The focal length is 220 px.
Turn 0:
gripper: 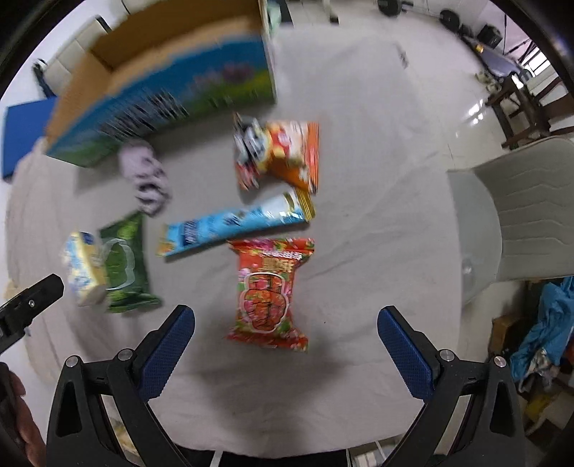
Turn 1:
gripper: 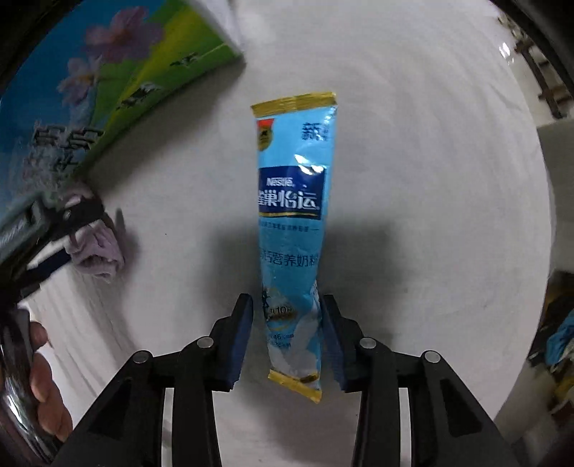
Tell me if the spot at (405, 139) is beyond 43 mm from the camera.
yes
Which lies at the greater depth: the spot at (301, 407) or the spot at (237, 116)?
the spot at (301, 407)
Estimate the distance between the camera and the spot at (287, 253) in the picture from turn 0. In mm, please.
around 281 mm
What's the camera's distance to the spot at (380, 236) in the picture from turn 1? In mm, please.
around 122 mm
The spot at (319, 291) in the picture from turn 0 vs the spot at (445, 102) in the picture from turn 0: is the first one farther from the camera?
no
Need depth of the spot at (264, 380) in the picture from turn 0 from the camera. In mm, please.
around 292 mm
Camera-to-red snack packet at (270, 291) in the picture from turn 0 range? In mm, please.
around 277 mm
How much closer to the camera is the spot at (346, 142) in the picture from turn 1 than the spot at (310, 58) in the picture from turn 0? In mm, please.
180 mm
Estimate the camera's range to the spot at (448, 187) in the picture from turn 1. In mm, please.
around 106 mm
